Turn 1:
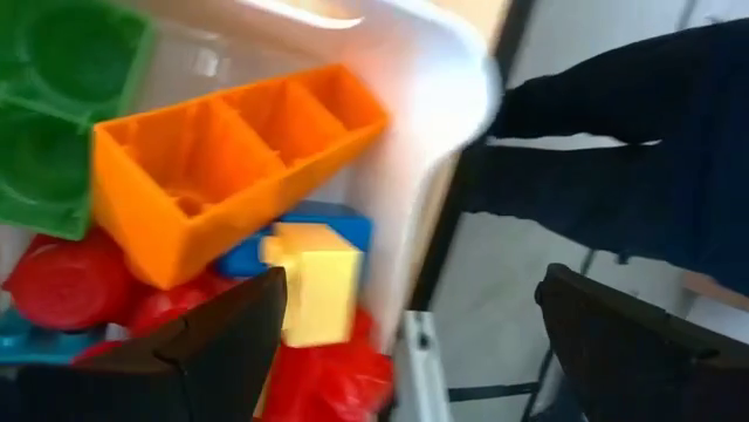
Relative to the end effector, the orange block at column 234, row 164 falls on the left.
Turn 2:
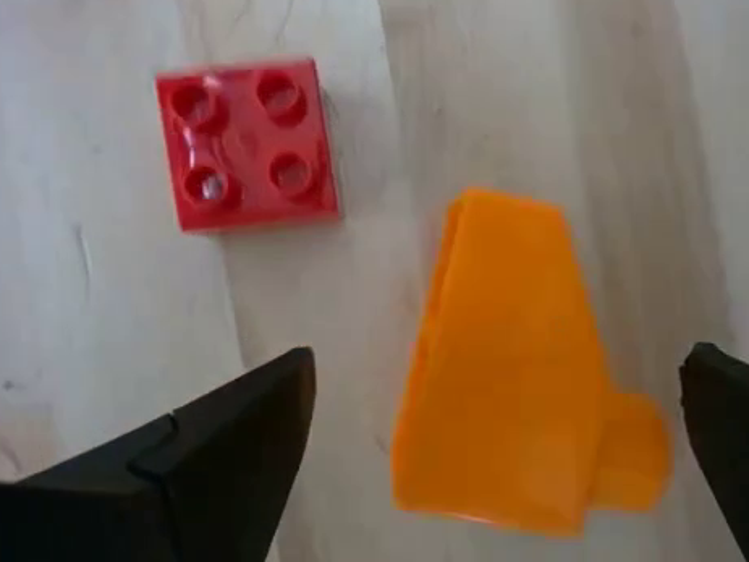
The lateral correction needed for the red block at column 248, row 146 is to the left.
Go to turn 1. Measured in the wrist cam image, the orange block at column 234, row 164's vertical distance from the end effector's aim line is 0.033 meters up.
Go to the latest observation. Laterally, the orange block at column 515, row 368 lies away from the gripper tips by 0.003 meters right.
